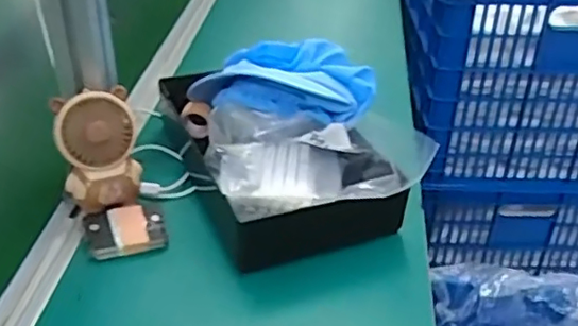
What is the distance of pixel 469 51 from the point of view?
1085mm

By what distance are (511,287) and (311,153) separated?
29.1cm

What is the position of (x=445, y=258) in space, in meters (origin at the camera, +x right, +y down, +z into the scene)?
(0.308, 0.188, 1.286)

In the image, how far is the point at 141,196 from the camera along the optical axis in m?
0.604

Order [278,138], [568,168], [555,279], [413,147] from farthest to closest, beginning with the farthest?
[568,168]
[555,279]
[278,138]
[413,147]

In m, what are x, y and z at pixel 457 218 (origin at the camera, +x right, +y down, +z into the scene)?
(0.323, 0.106, 1.252)

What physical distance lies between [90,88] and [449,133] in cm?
73.5

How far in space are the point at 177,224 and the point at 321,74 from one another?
0.648 ft

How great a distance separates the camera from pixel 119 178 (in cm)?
57.3

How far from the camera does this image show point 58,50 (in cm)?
57.2

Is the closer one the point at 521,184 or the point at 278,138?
the point at 278,138

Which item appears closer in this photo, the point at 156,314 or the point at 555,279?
the point at 156,314

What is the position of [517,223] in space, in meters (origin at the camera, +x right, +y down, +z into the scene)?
(0.438, 0.116, 1.249)

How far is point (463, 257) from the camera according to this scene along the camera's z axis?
1.283m

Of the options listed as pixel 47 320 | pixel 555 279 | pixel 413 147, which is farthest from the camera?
pixel 555 279

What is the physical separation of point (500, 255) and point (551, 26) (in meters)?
0.474

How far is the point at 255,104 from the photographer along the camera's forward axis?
0.621m

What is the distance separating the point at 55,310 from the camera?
49.8cm

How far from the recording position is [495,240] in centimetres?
127.1

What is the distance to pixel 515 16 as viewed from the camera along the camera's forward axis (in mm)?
1015

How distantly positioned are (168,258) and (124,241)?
4.0 centimetres

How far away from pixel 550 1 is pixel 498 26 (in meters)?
0.082

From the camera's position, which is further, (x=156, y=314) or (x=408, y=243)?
(x=408, y=243)
